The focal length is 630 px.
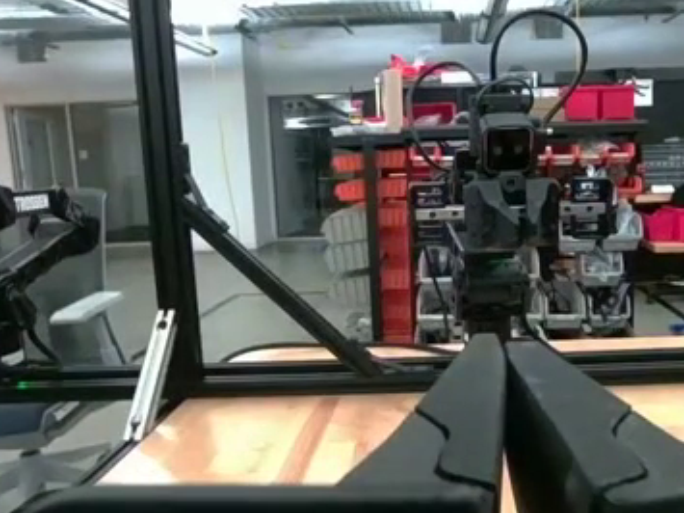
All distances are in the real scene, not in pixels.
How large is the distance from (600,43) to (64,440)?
4.48 meters

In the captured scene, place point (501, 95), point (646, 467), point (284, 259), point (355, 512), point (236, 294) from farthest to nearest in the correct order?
point (284, 259) > point (236, 294) > point (501, 95) > point (646, 467) > point (355, 512)

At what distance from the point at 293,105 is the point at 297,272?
1.62m

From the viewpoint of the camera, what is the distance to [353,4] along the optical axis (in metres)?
4.97

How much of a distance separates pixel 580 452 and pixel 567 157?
2.23 meters

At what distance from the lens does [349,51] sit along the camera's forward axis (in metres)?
5.25

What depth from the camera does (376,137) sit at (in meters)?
2.65

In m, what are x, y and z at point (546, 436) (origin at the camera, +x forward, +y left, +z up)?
(0.072, -0.025, -0.022)

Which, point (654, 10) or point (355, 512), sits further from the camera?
point (654, 10)

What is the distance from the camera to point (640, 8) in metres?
4.59

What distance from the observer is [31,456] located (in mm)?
2174

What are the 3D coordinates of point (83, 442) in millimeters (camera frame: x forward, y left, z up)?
(2349, 891, -652)

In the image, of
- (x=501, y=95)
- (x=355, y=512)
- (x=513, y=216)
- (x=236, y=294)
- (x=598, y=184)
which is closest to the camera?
(x=355, y=512)

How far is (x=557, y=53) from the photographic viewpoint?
4615mm

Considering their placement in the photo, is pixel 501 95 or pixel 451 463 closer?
pixel 451 463

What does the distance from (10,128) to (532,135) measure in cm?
580.6

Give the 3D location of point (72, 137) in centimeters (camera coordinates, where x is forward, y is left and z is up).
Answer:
(546.4, 217.2, 97.5)

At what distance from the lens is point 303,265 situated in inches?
181.67

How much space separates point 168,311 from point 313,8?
4.84 meters

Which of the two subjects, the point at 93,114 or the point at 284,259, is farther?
the point at 93,114

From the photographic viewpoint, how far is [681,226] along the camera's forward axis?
2.13 metres

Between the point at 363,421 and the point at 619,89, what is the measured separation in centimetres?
192.5

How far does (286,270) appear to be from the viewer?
4532 millimetres
